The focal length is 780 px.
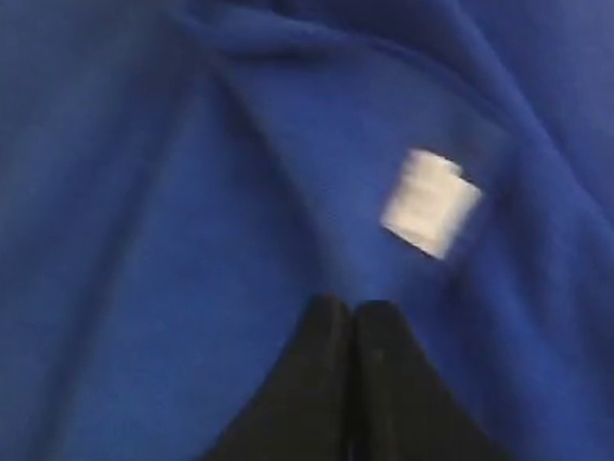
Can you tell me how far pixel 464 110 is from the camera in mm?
240

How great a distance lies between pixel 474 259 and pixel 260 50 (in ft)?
0.307

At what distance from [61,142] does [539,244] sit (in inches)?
6.02

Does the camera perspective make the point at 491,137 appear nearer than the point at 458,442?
No

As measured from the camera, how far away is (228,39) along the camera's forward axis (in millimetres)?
245

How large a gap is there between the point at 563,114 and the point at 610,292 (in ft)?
0.191

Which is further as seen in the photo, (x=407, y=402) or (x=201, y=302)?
(x=201, y=302)

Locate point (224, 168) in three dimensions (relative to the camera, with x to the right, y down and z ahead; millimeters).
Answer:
(-26, -20, 252)

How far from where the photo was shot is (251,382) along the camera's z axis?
23.5 centimetres

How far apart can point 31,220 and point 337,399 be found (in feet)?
0.604

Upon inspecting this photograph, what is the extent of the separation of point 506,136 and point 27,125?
152 millimetres

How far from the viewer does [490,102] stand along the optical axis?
241 mm

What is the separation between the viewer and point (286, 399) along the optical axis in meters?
0.088

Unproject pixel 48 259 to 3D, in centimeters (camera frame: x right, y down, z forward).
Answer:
(-7.9, 0.8, 25.0)

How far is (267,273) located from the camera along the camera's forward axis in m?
0.244

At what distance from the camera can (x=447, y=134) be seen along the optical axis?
240mm

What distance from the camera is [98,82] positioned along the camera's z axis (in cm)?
25.8

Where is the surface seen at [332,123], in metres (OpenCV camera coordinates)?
(0.008, -0.033, 0.243)

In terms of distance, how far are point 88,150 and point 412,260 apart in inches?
4.26

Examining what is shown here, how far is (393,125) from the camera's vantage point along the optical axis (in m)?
0.243
